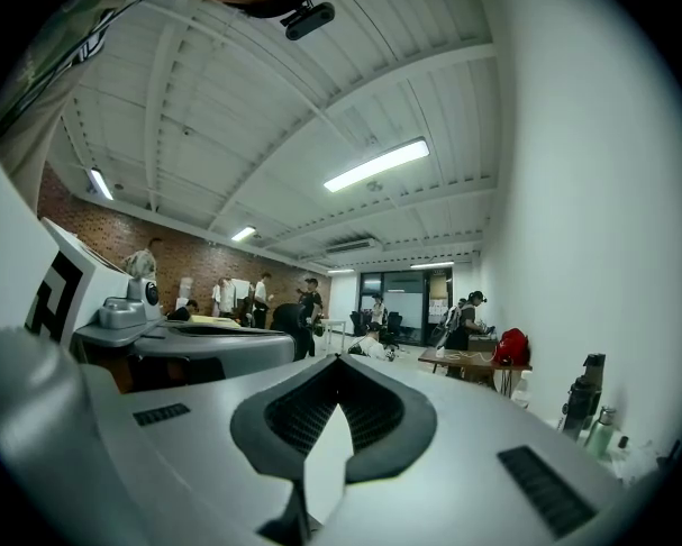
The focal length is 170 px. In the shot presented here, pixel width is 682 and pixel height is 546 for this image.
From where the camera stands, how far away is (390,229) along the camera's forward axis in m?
3.82

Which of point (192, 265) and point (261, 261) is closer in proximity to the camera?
point (192, 265)

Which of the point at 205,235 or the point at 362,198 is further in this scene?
the point at 205,235

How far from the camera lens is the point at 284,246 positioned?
5228 millimetres

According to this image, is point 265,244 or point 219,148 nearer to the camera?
point 219,148

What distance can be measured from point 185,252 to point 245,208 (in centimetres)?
220.0

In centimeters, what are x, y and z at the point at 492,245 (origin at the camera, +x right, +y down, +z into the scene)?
(272.0, -49.7, 245.9)

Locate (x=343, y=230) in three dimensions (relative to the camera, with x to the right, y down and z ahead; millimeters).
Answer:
(58, -1036, 4118)

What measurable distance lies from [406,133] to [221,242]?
503.7cm

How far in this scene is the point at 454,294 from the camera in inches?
174.87

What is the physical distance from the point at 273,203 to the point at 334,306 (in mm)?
3862

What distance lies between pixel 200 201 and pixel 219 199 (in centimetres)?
58.8

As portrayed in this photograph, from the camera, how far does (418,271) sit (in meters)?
5.26

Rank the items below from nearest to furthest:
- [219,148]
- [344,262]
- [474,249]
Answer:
1. [219,148]
2. [474,249]
3. [344,262]

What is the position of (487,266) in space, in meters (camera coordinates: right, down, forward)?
(3.096, -0.136, 2.982)

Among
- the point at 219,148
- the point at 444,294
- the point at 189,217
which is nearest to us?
the point at 219,148

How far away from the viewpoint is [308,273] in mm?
6076

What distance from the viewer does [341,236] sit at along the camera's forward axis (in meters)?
4.45

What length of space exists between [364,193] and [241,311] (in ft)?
13.56

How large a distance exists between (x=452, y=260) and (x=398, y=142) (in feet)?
12.85

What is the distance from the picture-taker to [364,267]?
5.86m

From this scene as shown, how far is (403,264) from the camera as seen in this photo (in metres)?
5.46

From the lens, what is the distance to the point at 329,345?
4.50 metres
